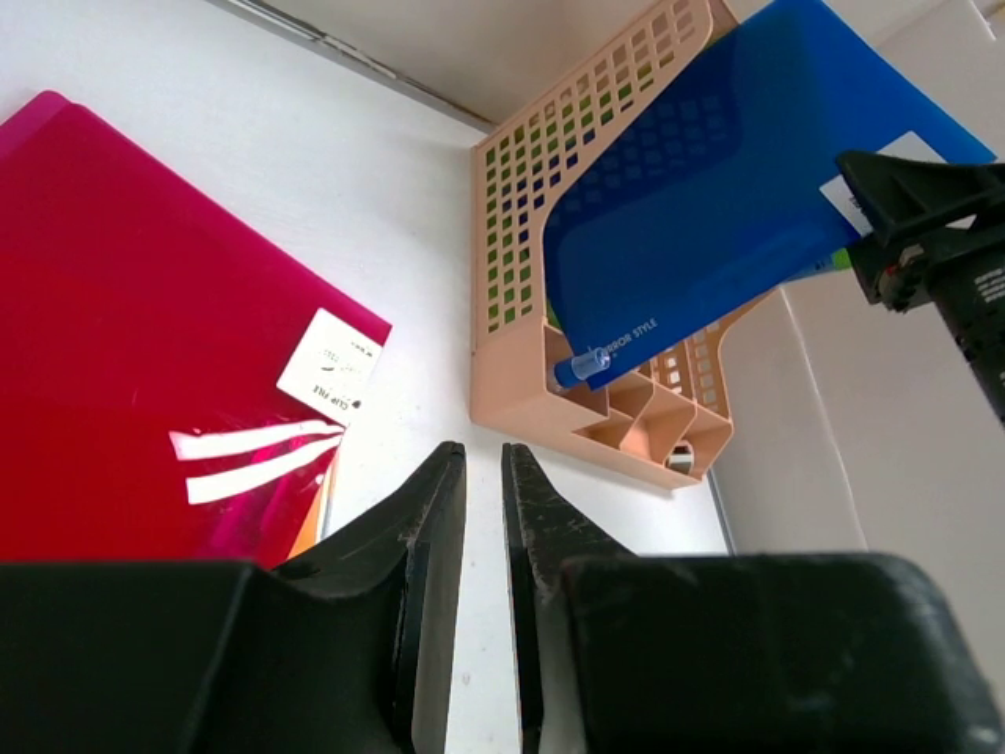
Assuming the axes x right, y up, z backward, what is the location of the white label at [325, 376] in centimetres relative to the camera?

-12.0, 0.6, -40.7

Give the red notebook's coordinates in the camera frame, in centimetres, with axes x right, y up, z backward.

-18.4, 0.9, -35.0

